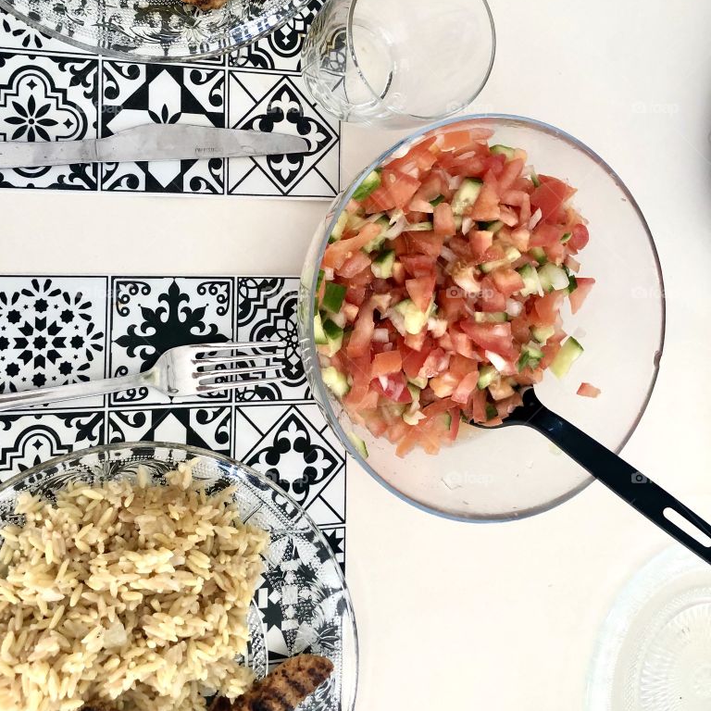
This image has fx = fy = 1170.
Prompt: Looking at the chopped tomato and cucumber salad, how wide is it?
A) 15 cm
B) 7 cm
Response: A)

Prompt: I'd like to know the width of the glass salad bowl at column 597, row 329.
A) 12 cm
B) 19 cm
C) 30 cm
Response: B)

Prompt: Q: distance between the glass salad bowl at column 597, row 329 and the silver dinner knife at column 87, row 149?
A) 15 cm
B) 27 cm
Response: B)

